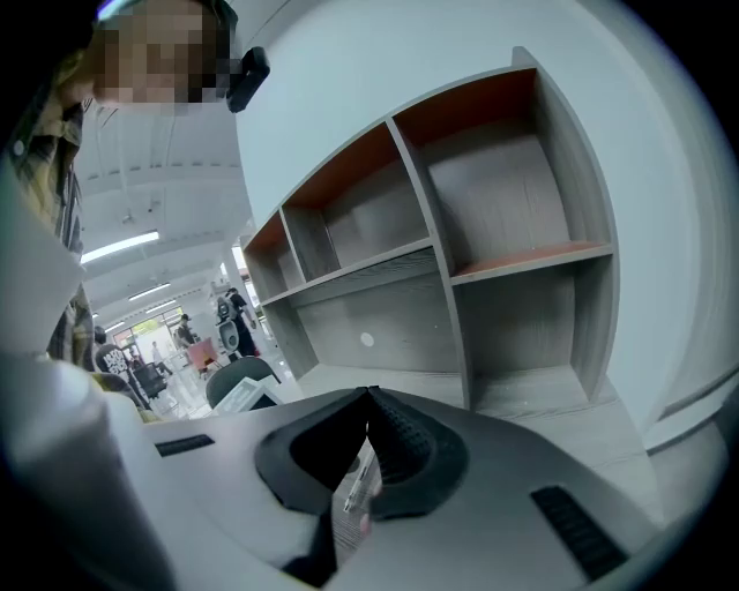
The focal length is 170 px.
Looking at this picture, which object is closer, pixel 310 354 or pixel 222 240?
pixel 310 354

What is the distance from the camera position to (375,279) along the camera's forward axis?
1.454 ft

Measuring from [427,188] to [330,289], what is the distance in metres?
0.39

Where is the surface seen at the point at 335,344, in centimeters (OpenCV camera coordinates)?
(-13.0, 16.9, 64.2)

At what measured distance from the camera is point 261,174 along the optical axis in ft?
1.82

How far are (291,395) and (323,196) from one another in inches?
25.80

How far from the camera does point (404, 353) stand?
49.2 centimetres

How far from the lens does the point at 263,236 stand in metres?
0.50

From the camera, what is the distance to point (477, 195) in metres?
0.28

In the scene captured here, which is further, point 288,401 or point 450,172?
point 288,401

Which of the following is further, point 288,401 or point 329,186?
point 288,401

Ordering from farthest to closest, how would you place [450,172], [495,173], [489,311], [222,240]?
[222,240] > [489,311] > [450,172] > [495,173]

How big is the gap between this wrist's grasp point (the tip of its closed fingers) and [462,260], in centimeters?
33.4

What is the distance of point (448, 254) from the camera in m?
0.27

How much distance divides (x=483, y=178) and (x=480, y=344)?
14.04 inches

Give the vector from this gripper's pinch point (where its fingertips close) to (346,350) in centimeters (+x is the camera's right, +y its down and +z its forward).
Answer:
(-7.6, 13.1, 51.3)

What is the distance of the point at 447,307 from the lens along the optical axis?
38.3 cm

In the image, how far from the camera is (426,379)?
1.439 feet

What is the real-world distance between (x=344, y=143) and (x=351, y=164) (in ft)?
0.19

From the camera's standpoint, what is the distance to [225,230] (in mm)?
2769

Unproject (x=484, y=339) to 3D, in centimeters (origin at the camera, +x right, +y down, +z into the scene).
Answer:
(26.4, 9.2, 35.5)

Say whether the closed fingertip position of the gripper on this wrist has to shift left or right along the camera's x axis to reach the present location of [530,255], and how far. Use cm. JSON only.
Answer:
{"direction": "right", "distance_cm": 24.8}

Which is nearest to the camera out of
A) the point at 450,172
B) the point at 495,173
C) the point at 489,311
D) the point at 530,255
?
the point at 530,255

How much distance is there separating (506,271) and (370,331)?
40.6 centimetres

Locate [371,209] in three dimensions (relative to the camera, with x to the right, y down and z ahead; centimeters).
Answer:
(0.3, -22.1, 39.8)

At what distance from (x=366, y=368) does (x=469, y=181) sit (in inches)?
23.99

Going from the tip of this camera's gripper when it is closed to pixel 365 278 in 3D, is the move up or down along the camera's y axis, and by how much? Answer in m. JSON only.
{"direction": "up", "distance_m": 0.109}
